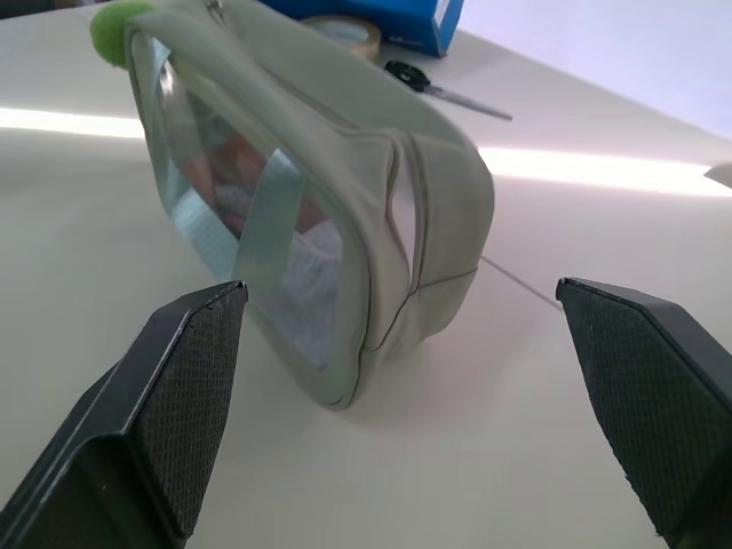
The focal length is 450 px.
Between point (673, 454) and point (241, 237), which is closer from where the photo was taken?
point (673, 454)

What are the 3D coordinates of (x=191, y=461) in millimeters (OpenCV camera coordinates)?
(-26, 29, 69)

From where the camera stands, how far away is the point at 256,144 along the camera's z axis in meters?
0.184

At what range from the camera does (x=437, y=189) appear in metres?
0.193

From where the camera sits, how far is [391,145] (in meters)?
0.178

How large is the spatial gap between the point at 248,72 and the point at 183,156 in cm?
9.8

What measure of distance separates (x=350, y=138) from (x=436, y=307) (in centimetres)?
10.1

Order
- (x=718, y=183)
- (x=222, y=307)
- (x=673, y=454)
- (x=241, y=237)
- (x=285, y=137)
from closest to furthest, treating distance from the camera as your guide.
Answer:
(x=673, y=454), (x=222, y=307), (x=285, y=137), (x=241, y=237), (x=718, y=183)

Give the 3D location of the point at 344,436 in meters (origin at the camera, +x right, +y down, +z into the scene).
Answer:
(-0.008, 0.091, 0.253)

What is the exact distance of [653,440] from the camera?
6.9 centimetres

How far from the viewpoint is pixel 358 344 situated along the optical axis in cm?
20.4

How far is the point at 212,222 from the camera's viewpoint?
26.2 cm

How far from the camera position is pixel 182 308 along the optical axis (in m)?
0.078

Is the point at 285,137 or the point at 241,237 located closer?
the point at 285,137

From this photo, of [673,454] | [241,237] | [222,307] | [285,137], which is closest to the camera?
[673,454]

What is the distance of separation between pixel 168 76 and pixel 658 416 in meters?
0.236

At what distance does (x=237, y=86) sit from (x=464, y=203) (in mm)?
108

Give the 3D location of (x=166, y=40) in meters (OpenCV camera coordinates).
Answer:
(-0.084, -0.102, 0.195)

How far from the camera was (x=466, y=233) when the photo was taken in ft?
0.702

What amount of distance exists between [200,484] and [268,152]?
13.5 cm

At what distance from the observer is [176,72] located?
21.1 cm

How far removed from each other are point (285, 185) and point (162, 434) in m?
0.130

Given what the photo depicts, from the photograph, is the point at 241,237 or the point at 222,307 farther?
the point at 241,237
